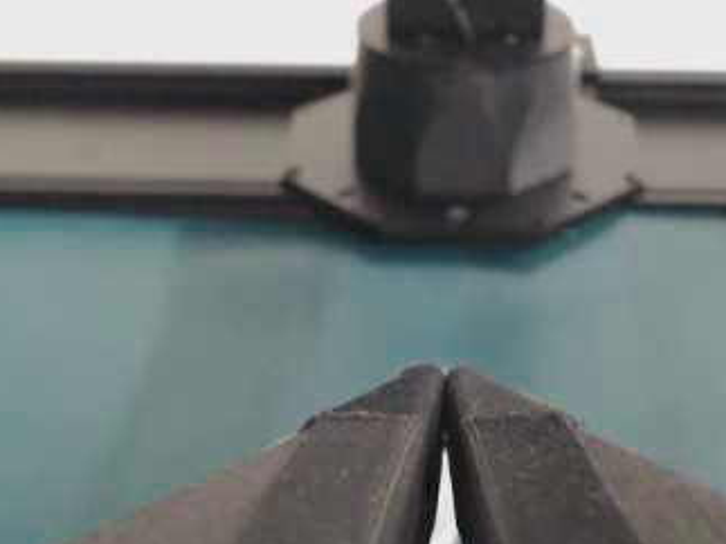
sensor-to-point at <91, 7> distance (mm):
1473
the point at <185, 300> distance to camera (mm):
716
the point at <102, 390> compared to the point at <304, 97>, nearer:
point at <102, 390>
the point at <79, 187> camera depth (mm):
806
distance camera to the point at <1, 230> (mm):
785
the point at <367, 212> distance from lens (mm):
759
